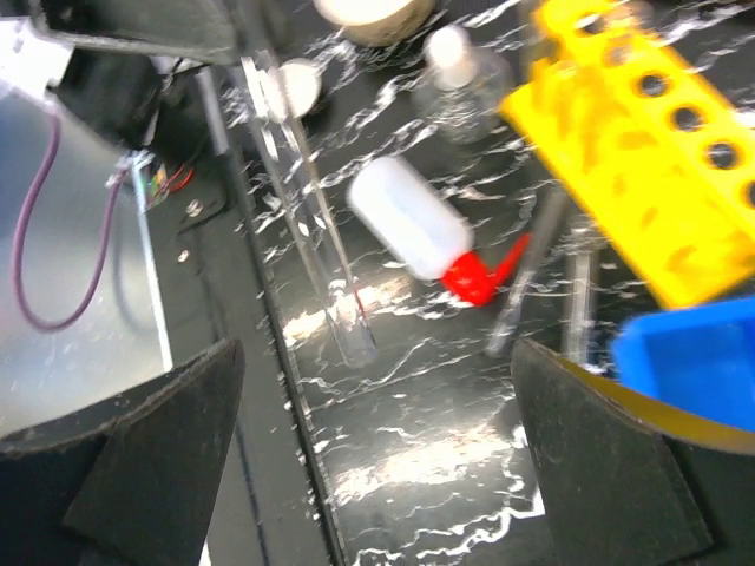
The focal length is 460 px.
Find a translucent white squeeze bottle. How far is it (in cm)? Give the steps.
Pixel: (428, 236)
Edge pixels: (352, 181), (503, 278)
Span in the image = √((503 − 352)² + (278 − 181)²) = 179 px
Physical span ≈ 14.9 cm
Depth = focal length × physical span / span in the image = 460 × 14.9 / 179 = 38.3 cm
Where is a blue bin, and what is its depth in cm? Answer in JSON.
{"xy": [685, 359], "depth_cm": 33.1}
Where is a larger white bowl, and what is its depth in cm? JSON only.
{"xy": [371, 22], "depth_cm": 41.1}
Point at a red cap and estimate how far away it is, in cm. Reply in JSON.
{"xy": [467, 277], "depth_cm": 35.9}
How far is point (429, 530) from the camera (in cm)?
37.2
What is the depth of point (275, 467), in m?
0.423
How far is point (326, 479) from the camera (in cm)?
40.8
